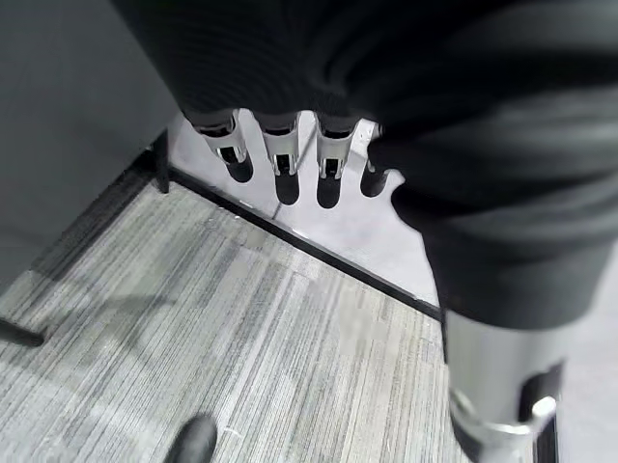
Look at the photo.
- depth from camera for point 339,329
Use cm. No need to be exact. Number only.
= 73
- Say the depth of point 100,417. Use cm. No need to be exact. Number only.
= 47
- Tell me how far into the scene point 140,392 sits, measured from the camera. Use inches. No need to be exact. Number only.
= 20
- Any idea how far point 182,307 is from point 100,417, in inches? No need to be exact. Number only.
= 8
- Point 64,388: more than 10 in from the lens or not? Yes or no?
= Yes
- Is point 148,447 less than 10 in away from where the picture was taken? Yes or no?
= No
